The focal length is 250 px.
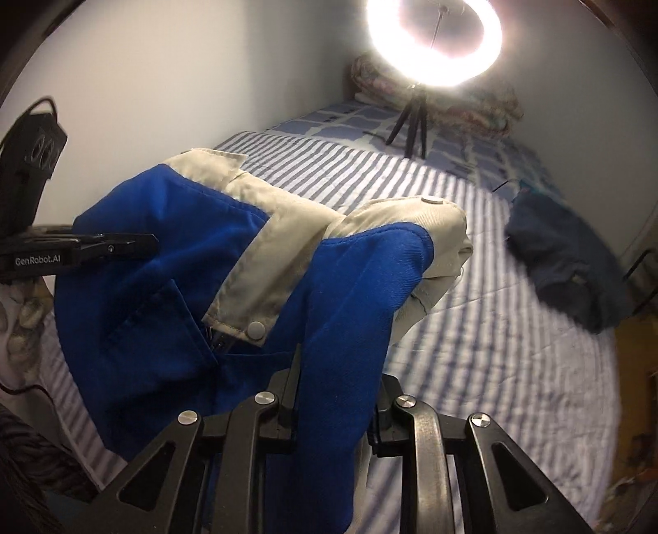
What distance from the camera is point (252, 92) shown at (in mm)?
547

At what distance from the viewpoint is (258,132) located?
0.67 m

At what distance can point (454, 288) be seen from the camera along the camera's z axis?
302 mm

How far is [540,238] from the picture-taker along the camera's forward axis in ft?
1.11

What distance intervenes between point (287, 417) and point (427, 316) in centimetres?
24.5

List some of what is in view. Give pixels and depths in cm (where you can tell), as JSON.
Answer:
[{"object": "jacket", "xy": [230, 263], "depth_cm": 16.9}, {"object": "dark blue garment", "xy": [568, 263]}]

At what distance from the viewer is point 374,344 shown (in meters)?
0.08

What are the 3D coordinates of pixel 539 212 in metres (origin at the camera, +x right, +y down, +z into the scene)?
(0.419, -0.141, 0.364)

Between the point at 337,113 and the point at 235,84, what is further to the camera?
the point at 337,113

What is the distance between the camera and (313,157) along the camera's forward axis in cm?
52.0

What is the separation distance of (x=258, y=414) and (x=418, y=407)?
50 millimetres

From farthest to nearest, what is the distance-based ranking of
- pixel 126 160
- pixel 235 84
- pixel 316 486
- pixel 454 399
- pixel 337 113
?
pixel 337 113, pixel 235 84, pixel 126 160, pixel 454 399, pixel 316 486

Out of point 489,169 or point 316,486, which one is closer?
point 316,486

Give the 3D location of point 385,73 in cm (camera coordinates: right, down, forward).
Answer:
(24.7, -91.6, 81.5)

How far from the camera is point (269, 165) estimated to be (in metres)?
0.49

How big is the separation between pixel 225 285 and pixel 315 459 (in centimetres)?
13.2

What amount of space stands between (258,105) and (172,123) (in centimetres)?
29.2

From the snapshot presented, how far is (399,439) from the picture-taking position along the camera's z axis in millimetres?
64
